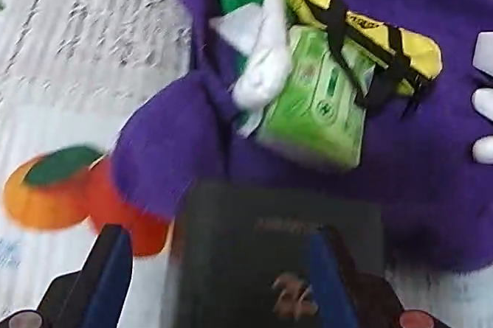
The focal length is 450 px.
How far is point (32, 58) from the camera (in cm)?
24.1
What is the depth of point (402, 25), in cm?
32.5
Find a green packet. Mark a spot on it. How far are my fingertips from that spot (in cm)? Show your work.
Where the fingertips would meet: pixel (219, 239), depth: about 13.1 cm
Green packet: pixel (311, 123), depth: about 21.9 cm
Forward = object depth - fingertip depth = 21.9 - 13.1 = 8.8 cm
Right of the fingertips: about 4.5 cm
Down from the fingertips: about -3.4 cm
Total distance = sqrt(forward^2 + right^2 + down^2) = sqrt(8.8^2 + 4.5^2 + (-3.4)^2) = 10.5 cm
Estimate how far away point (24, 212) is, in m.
0.196
